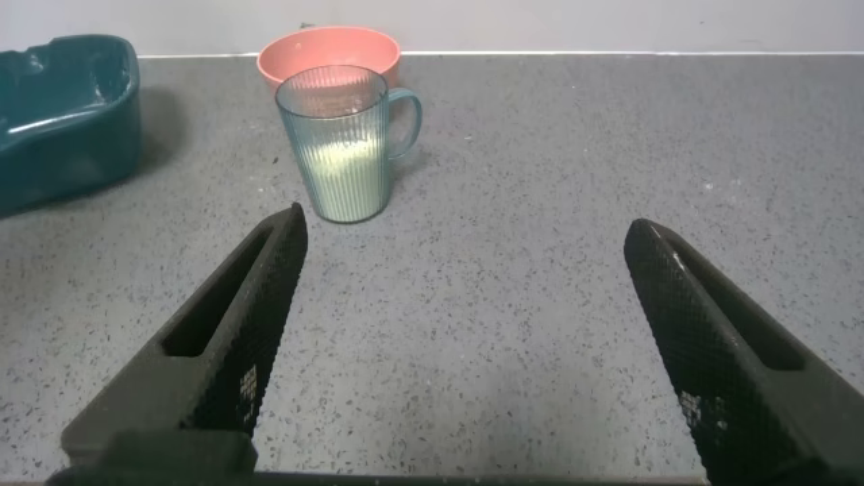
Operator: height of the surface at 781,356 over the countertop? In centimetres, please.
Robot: 19.7 cm
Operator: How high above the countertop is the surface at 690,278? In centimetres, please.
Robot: 19.4 cm
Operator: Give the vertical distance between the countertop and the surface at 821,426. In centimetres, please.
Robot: 20.2 cm
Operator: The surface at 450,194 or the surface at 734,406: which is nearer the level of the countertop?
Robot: the surface at 450,194
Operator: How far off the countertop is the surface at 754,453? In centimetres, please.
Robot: 19.2 cm
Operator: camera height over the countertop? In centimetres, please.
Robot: 26.8 cm
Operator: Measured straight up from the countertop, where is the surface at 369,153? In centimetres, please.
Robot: 6.9 cm
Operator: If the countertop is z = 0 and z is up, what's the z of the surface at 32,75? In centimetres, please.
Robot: 6.3 cm
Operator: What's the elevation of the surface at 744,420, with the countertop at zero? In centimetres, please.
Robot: 19.3 cm
